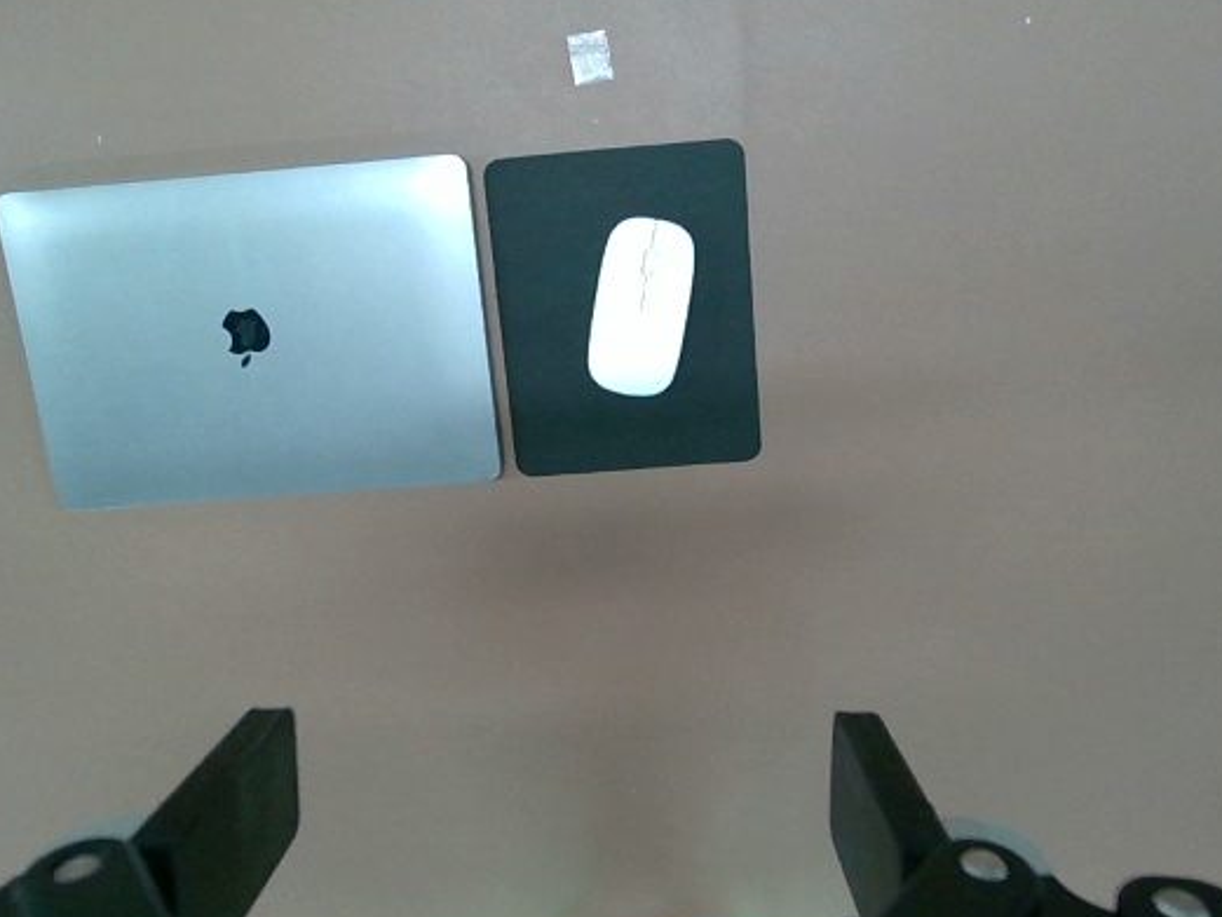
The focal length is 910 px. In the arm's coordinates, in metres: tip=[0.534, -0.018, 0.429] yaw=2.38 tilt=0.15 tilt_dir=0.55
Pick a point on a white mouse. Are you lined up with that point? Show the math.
White mouse: pixel (641, 310)
Where the gripper would land: (633, 331)
Gap right in the image ≈ 0.005 m
Gap up in the image ≈ 0.013 m
Image right, in the arm's axes = (cos(yaw), sin(yaw)) = (cos(2.38), sin(2.38)) = (-0.724, 0.690)
Image up, in the arm's axes = (-sin(yaw), cos(yaw)) = (-0.690, -0.724)
Move = gap right * image right + gap up * image up = 0.005 * (-0.724, 0.690) + 0.013 * (-0.690, -0.724) = (-0.013, -0.006) m
Goal = tip + move = (0.534, -0.018) + (-0.013, -0.006) = (0.521, -0.024) m
Distance to move = sqrt((-0.013)^2 + (-0.006)^2) = 0.014 m
Lined up (within 0.02 m)? 0.014 < 0.02, so yes
